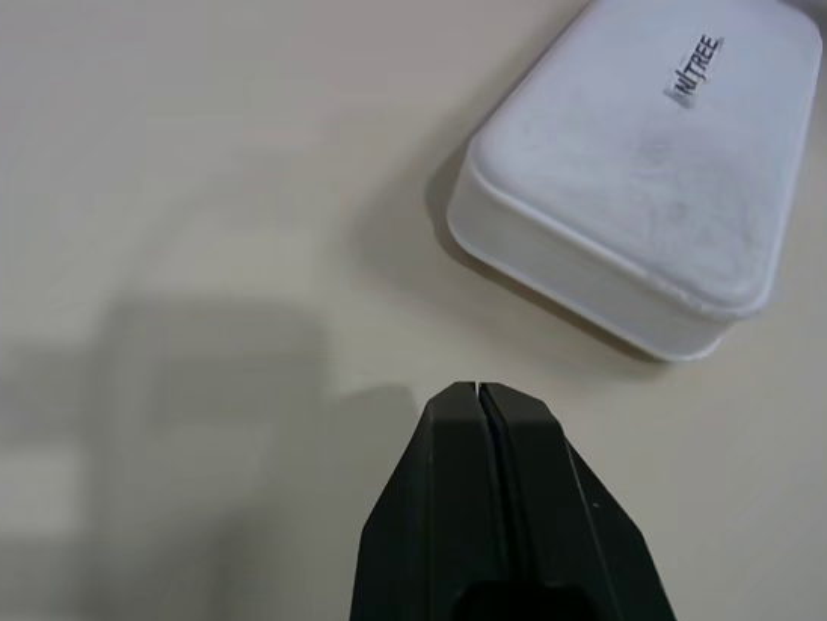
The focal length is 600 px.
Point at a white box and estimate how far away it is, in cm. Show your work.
Location: (625, 185)
Edges: (503, 105), (789, 204)
Span in pixels = sqrt((789 - 503)**2 + (204 - 105)**2) = 303 px
Physical span ~ 7.1 cm
Distance = focal length * physical span / span in pixels = 600 * 7.1 / 303 = 14.1 cm
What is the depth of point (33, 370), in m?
0.12
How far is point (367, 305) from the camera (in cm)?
13.7
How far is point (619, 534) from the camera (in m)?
0.06
